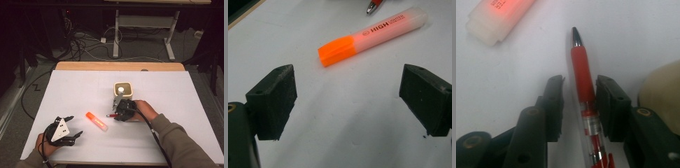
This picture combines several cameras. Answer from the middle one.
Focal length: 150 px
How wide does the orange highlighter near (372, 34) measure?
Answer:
2.1 cm
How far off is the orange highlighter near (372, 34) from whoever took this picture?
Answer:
16.1 cm
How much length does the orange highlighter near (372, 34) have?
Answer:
11.9 cm
